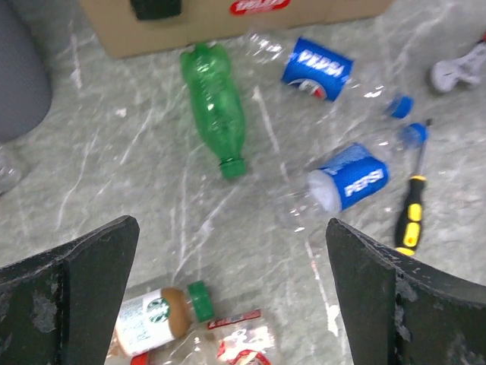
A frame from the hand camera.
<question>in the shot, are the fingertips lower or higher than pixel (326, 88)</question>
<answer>Lower.</answer>
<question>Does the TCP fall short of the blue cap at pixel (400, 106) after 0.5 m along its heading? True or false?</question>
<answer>False.</answer>
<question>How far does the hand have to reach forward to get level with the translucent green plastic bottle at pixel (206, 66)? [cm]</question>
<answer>Roughly 26.2 cm.</answer>
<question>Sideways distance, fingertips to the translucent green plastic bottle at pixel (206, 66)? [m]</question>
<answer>Left by 0.041 m.</answer>
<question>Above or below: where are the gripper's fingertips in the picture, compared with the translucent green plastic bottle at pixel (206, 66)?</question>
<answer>Below.</answer>
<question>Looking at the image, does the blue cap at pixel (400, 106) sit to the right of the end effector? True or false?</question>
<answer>True.</answer>
